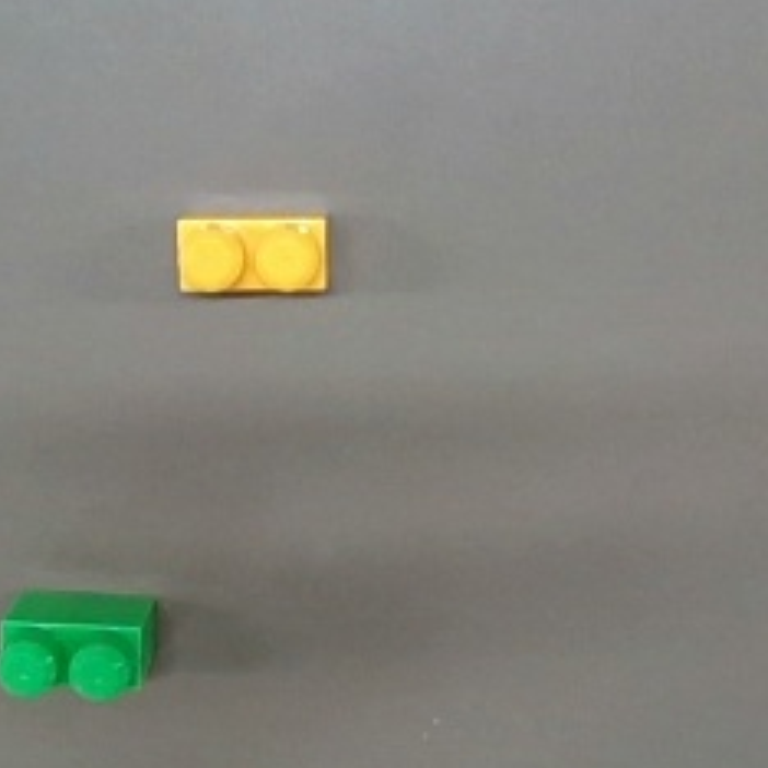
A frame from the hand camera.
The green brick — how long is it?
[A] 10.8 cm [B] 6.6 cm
B
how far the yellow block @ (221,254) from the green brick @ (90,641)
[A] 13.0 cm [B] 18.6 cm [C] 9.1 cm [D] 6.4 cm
B
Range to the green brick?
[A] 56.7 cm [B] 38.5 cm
A
